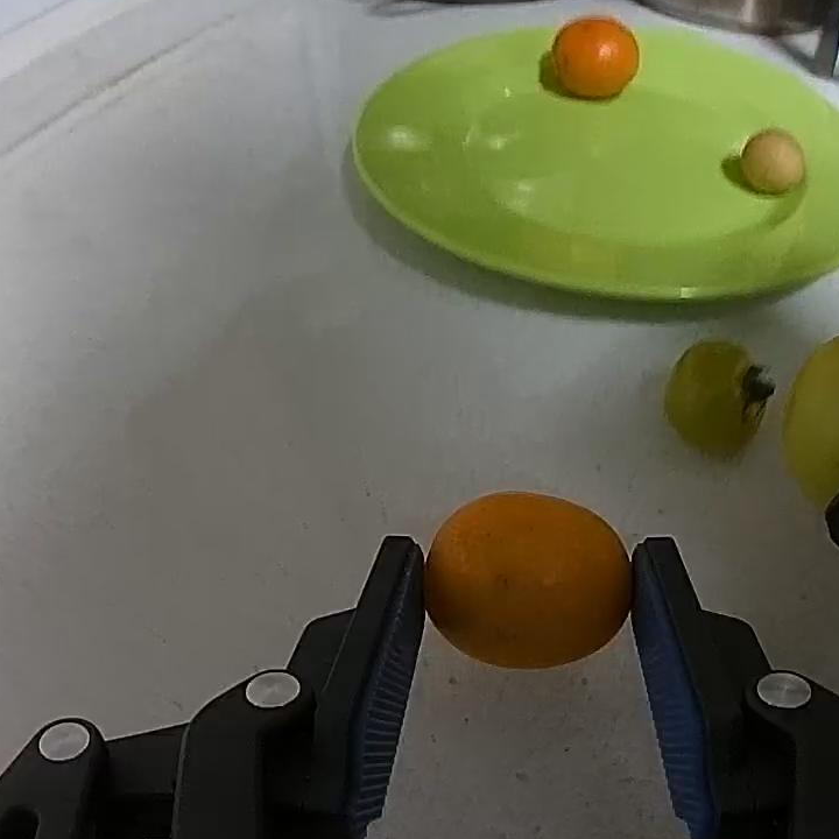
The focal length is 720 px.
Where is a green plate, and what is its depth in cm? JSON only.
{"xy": [618, 237], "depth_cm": 24.9}
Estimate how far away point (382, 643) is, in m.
0.091
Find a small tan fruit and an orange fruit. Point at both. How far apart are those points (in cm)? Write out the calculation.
Small tan fruit: at (771, 161), depth ≈ 25.8 cm
Orange fruit: at (530, 586), depth ≈ 11.0 cm
Difference in the image plane ≈ 14.9 cm
Depth difference = 25.8 - 11.0 = 14.8 cm
Distance = √(difference in the image plane² + depth difference²) = √(14.9² + 14.8²) = 21.0 cm
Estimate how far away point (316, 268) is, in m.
0.244
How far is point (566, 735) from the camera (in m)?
0.140
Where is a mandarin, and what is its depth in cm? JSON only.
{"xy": [594, 56], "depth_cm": 30.5}
